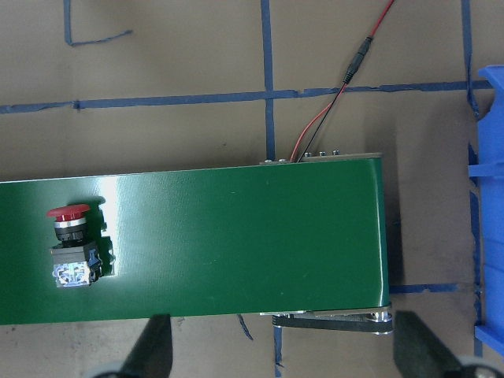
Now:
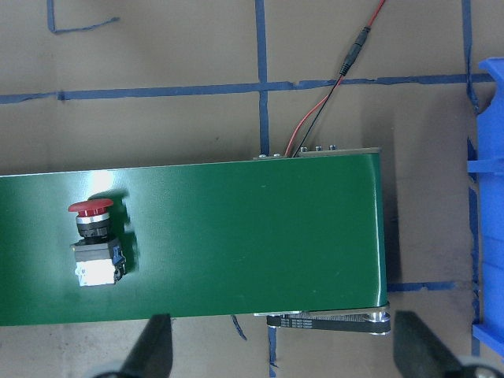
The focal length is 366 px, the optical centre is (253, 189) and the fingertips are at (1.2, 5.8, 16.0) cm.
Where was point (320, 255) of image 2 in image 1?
[322, 257]
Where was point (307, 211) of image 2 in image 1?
[310, 214]
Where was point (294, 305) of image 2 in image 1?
[296, 305]
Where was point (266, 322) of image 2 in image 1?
[272, 322]
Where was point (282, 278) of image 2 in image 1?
[286, 279]
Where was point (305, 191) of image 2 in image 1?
[308, 195]
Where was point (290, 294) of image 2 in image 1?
[292, 294]
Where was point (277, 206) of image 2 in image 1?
[281, 209]
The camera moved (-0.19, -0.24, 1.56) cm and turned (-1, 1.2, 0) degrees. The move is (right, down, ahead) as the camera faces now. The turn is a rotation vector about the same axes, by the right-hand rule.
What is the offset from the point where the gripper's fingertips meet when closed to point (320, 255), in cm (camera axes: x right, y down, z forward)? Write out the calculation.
In image 1: (322, 257)
Lens distortion: small
Without the rotation = (322, 257) rotated by (1, -1.2, 0) degrees = (314, 250)
Parallax in x = 314 - 320 = -6 px, too small to triangulate
Estimated depth ~ 35.8 cm
Right of the camera = (x - centre x) * depth / focal length = (320 - 253) * 35.8 / 366 = 6.6 cm
Down from the camera = (y - centre y) * depth / focal length = (255 - 189) * 35.8 / 366 = 6.5 cm
From the fingertips = (right, down, depth) - fingertips = (6.6, 6.5, 35.8) - (1.2, 5.8, 16.0) = (5.4, 0.7, 19.8) cm
Between the fingers? no
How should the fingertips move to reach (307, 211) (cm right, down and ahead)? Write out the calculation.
In image 1: (310, 214)
Lens distortion: small
Without the rotation = (310, 214) rotated by (1, -1.2, 0) degrees = (302, 208)
Parallax in x = 302 - 307 = -5 px, too small to triangulate
Estimated depth ~ 35.7 cm
Right of the camera = (x - centre x) * depth / focal length = (307 - 253) * 35.7 / 366 = 5.3 cm
Down from the camera = (y - centre y) * depth / focal length = (211 - 189) * 35.7 / 366 = 2.1 cm
From the fingertips = (right, down, depth) - fingertips = (5.3, 2.1, 35.7) - (1.2, 5.8, 16.0) = (4.1, -3.7, 19.7) cm
Between the fingers? no
